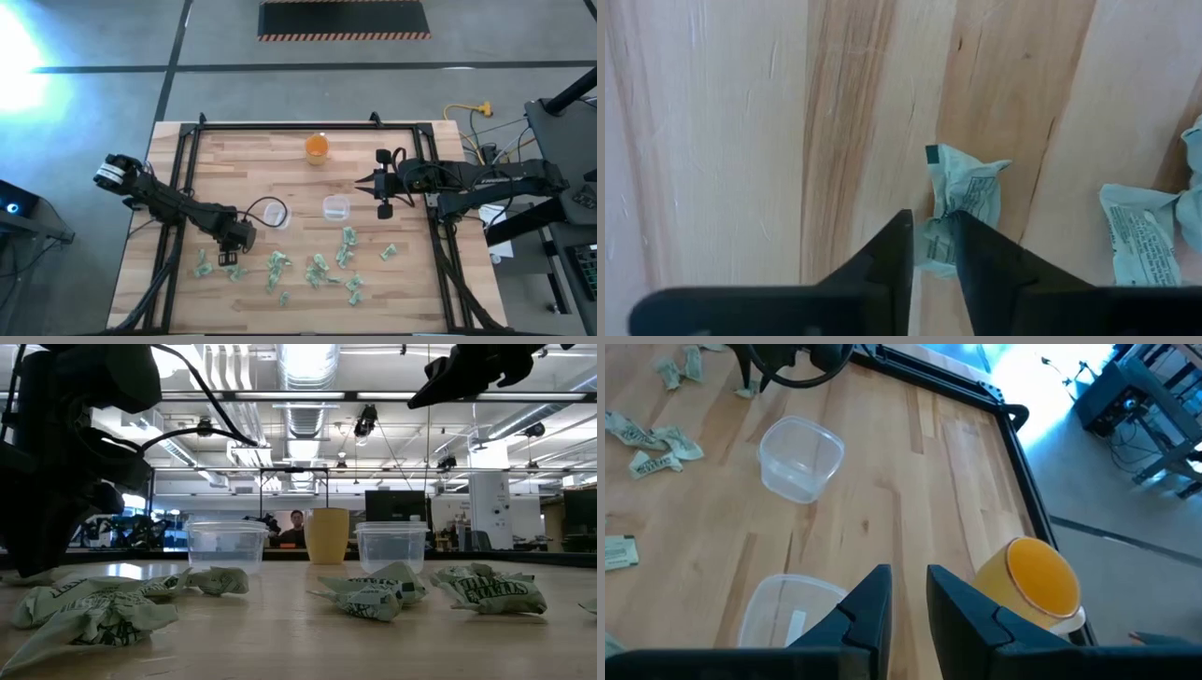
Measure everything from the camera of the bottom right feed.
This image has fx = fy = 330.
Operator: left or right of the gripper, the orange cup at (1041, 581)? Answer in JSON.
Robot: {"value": "right"}
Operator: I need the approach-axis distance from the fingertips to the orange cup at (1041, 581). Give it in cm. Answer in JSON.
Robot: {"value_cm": 19.9}
